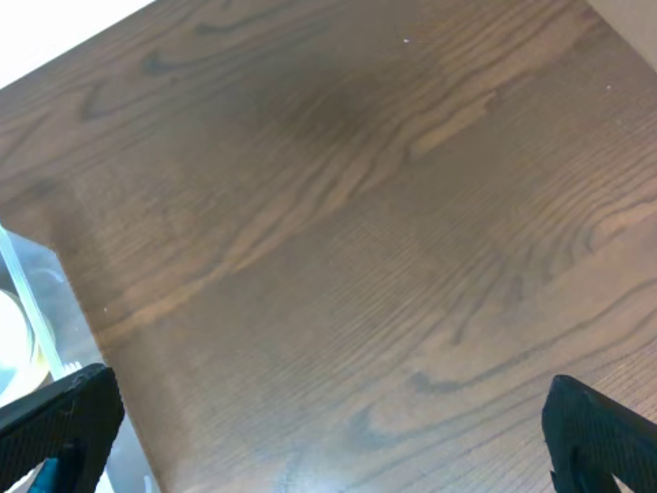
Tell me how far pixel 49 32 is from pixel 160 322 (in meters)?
0.359

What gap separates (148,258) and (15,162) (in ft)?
0.664

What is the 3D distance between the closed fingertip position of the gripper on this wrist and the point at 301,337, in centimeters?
34.7

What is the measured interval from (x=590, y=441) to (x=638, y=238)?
0.446 meters

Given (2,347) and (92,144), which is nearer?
(2,347)

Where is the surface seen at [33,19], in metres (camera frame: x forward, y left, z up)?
(0.481, 0.325, 0.250)

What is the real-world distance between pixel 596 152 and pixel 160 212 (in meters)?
0.464

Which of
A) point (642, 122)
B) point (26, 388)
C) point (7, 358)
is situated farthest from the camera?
point (642, 122)

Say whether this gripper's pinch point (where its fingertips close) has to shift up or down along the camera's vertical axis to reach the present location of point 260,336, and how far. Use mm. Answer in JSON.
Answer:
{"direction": "down", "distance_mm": 54}

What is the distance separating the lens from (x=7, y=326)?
40.0 cm

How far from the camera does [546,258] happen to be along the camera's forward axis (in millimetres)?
439

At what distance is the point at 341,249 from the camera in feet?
1.489

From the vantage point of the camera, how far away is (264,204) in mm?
470

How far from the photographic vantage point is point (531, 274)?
437 millimetres

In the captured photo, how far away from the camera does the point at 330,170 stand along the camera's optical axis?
0.474 m

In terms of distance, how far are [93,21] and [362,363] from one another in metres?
0.499

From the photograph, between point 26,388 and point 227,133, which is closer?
point 26,388

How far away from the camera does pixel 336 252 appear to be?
1.489 feet

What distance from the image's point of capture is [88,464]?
0.283 feet

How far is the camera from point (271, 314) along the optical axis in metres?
0.443

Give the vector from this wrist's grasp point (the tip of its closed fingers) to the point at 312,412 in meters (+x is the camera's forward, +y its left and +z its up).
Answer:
(0.325, 0.014, -0.123)

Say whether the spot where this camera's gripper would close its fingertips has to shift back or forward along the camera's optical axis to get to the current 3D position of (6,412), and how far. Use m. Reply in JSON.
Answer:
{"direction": "back", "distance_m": 0.023}

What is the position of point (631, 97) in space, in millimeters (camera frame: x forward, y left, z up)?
(472, -325, 159)

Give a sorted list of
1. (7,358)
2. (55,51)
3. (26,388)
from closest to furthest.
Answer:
1. (26,388)
2. (7,358)
3. (55,51)

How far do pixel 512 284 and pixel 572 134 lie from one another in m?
0.176

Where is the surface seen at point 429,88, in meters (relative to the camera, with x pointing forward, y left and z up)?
(0.489, -0.111, 0.175)

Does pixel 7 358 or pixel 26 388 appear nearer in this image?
pixel 26 388
